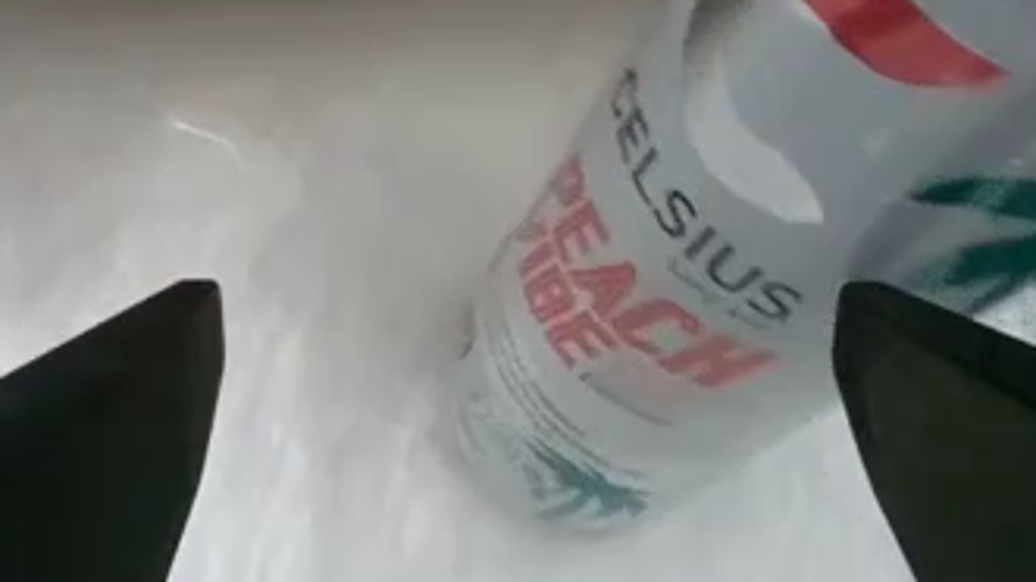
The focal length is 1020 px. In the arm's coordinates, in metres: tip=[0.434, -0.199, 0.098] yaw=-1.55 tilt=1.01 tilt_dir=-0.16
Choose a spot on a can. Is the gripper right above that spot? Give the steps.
Can: at (737, 201)
Going straight down, the gripper lands at: (341, 560)
Gap right in the picture ≈ 0.025 m
Gap up in the picture ≈ 0.016 m
Picture right, in the arm's axes = (cos(yaw), sin(yaw)) = (cos(-1.55), sin(-1.55)) = (0.021, -1.000)
Picture up, in the arm's axes = (-sin(yaw), cos(yaw)) = (1.000, 0.021)
Move = gap right × picture right + gap up × picture up = 0.025 × (0.021, -1.000) + 0.016 × (1.000, 0.021) = (0.017, -0.025) m
Goal = tip + move = (0.434, -0.199) + (0.017, -0.025) = (0.451, -0.224) m
Distance to move = √(0.017² + (-0.025)²) = 0.030 m
Lined up (within 0.02 m)? 0.030 ≥ 0.02, so no
